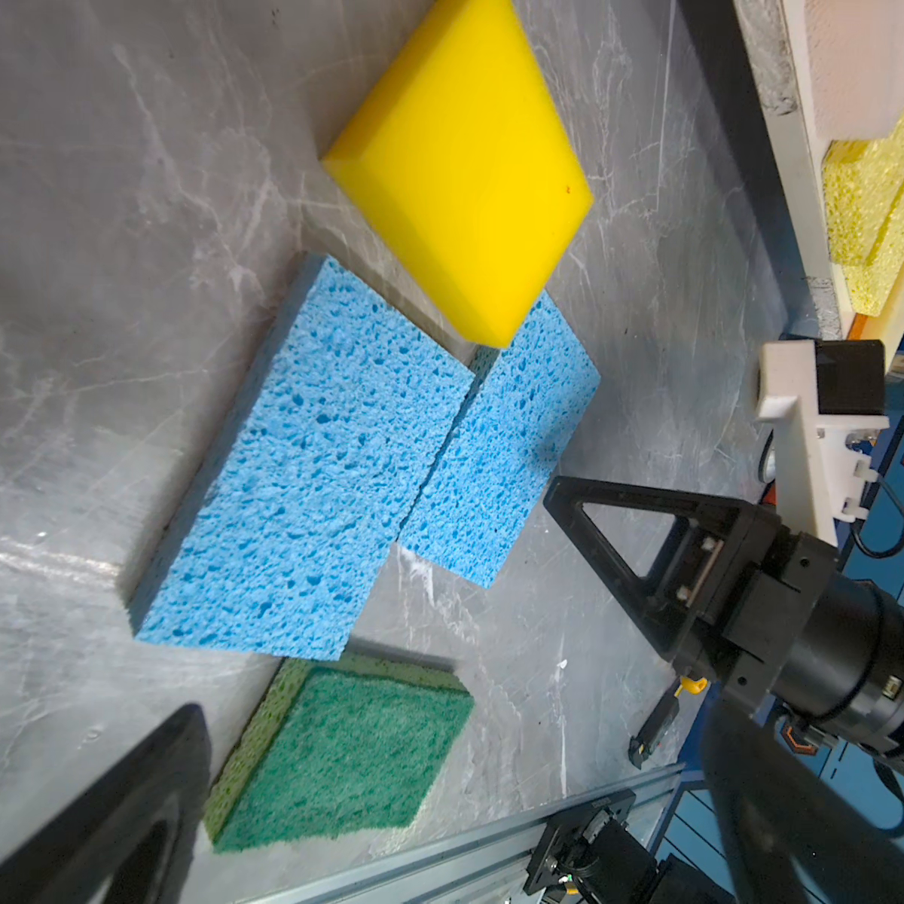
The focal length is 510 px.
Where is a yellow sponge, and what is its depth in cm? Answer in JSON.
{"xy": [453, 161], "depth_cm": 15.7}
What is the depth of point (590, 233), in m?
0.252
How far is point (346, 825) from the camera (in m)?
0.231
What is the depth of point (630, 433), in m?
0.338
